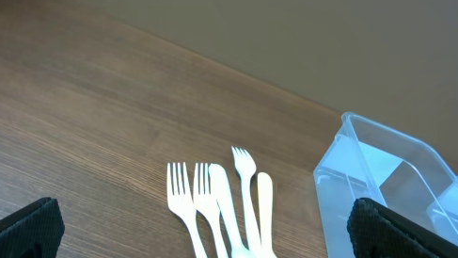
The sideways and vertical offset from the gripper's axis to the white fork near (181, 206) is 1.0 inches to the left and 6.0 inches down.
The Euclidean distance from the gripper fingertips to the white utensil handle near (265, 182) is 11.4 inches.
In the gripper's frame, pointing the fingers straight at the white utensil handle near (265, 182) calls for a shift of 2.7 inches to the right and 6.9 inches down.
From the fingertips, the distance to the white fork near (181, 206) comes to 8.7 inches.
